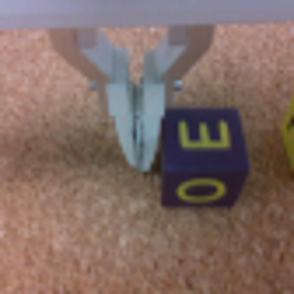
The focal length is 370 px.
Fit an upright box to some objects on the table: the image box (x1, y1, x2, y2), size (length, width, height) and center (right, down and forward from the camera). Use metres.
1. purple letter cube: [161, 108, 248, 206], [0.035, 0.034, 0.035], [0.024, 0.006, 0.172] m

